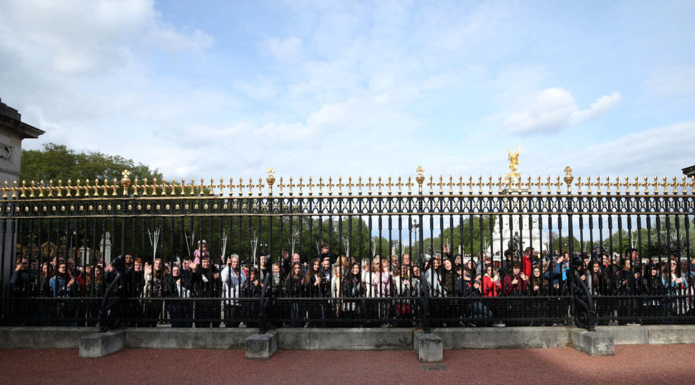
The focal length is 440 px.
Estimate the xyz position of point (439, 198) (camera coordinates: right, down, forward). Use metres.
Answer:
(1.60, 0.10, 7.57)

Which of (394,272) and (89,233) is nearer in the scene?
(394,272)

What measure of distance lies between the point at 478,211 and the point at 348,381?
3591mm

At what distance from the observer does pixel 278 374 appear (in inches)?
236

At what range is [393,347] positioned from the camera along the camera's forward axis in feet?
23.3

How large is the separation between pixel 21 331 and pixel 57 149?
93.4 ft

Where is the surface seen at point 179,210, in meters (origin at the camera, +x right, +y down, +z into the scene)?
(-3.13, 0.33, 8.13)

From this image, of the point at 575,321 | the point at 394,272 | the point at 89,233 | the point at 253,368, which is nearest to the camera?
the point at 253,368

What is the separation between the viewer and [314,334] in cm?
717

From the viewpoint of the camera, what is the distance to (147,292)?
7805 mm

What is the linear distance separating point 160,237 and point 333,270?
27882mm

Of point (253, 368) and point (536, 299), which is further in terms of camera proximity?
point (536, 299)

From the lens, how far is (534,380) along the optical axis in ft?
18.7

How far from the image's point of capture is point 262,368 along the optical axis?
246 inches

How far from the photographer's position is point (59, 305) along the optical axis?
7.80m

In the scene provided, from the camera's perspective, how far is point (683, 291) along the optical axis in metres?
8.41

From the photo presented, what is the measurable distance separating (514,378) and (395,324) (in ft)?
6.98

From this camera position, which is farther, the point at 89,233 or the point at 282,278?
the point at 89,233

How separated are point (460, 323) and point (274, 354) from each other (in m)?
3.16

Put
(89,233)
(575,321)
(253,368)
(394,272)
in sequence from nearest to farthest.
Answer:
(253,368), (575,321), (394,272), (89,233)

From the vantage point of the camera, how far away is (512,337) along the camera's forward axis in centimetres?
715

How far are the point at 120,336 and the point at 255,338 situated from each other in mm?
2446

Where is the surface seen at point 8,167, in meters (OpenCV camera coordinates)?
(-6.68, -0.49, 8.63)
